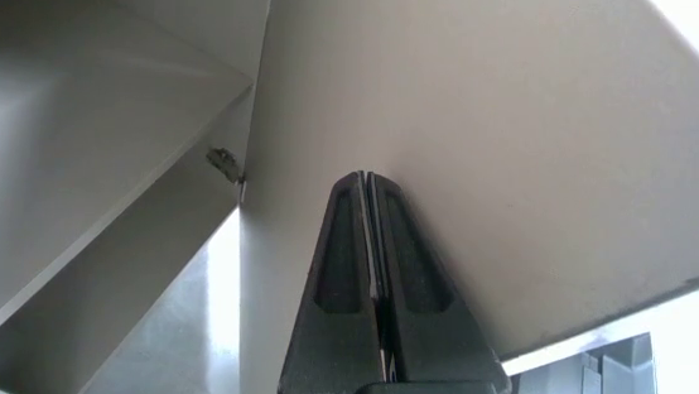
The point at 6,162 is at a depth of 35 cm.
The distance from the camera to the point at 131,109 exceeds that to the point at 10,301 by 12 cm.
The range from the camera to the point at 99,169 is 38 cm.
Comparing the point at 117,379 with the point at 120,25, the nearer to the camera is the point at 120,25.
